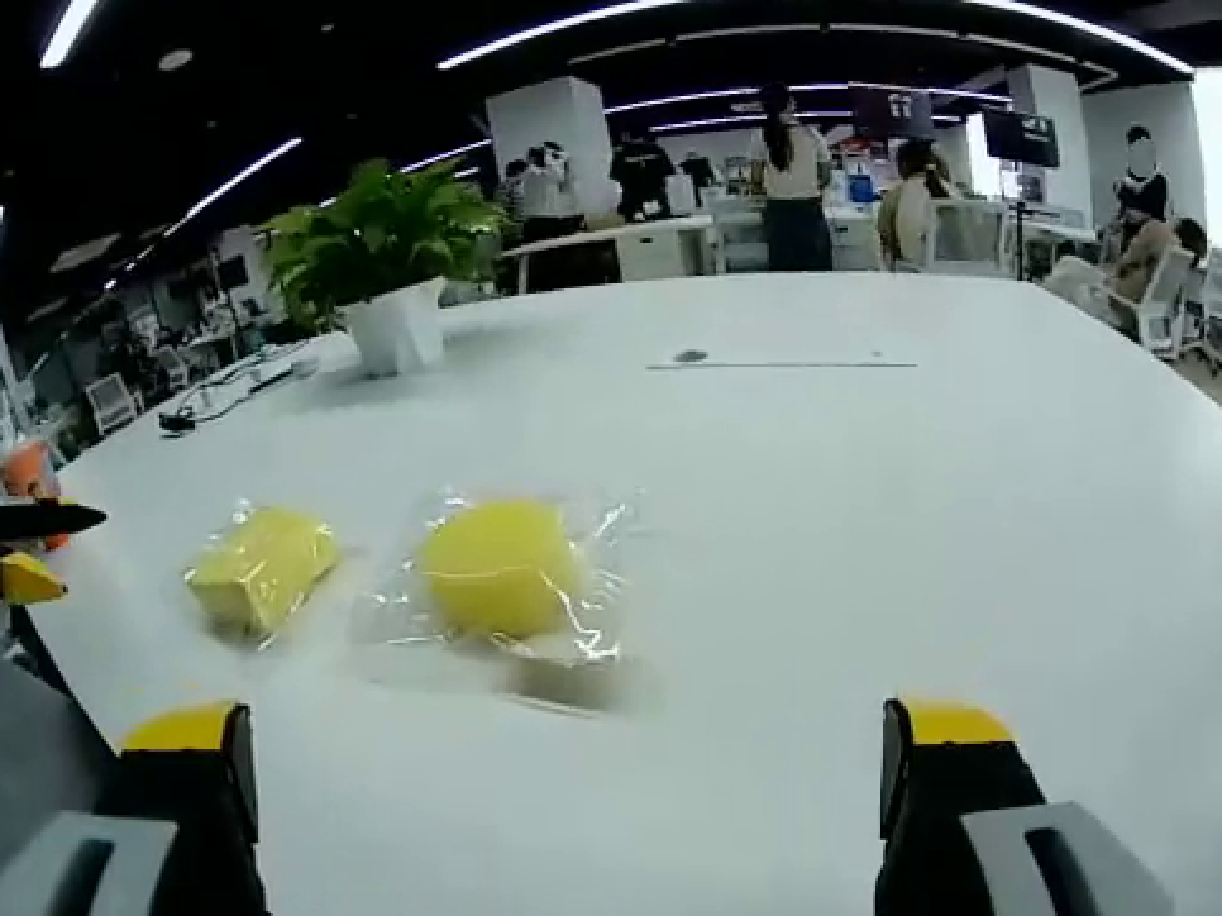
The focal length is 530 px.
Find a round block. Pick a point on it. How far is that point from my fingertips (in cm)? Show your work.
Where the fingertips would meet: pixel (612, 695), depth ≈ 12.8 cm
Round block: pixel (494, 568), depth ≈ 24.3 cm
Forward = object depth - fingertip depth = 24.3 - 12.8 = 11.5 cm
Right of the fingertips ≈ -4.5 cm
Down from the fingertips ≈ -1.4 cm
Total distance = √(forward² + right² + down²) = √(11.5² + (-4.5)² + (-1.4)²) = 12.4 cm
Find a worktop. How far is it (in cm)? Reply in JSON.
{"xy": [970, 537], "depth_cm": 23.5}
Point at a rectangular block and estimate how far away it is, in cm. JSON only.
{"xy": [264, 568], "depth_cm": 28.8}
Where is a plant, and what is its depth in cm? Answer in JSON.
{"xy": [375, 259], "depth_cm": 68.1}
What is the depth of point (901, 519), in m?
0.265
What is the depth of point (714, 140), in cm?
509.9
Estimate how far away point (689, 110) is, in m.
4.973
